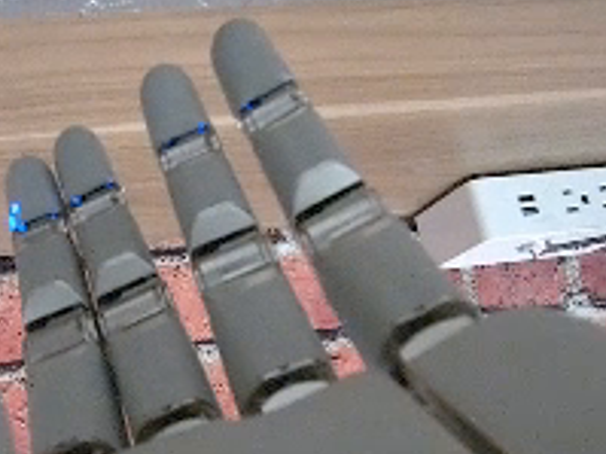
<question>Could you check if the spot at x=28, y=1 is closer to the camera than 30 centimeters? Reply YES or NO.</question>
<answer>YES</answer>
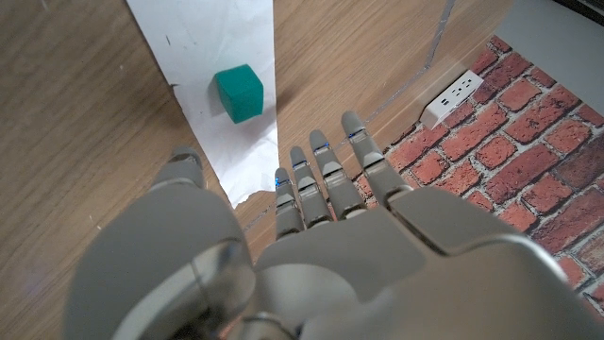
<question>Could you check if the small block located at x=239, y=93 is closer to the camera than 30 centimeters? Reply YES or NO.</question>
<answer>YES</answer>
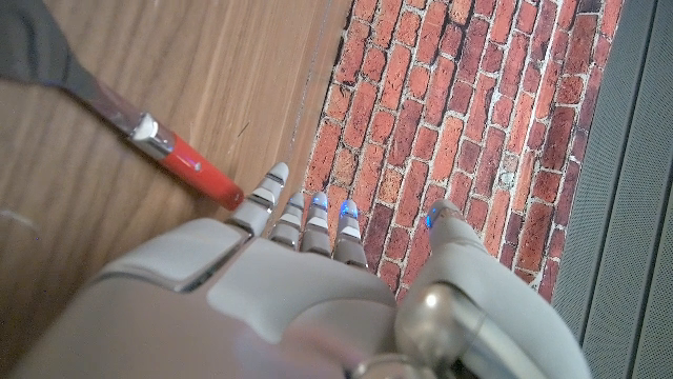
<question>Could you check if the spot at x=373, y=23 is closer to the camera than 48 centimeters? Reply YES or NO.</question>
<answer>NO</answer>
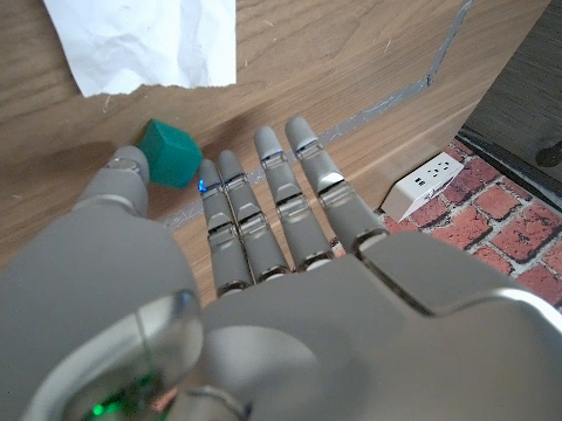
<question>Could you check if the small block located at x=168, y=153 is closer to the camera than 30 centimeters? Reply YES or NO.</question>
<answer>YES</answer>
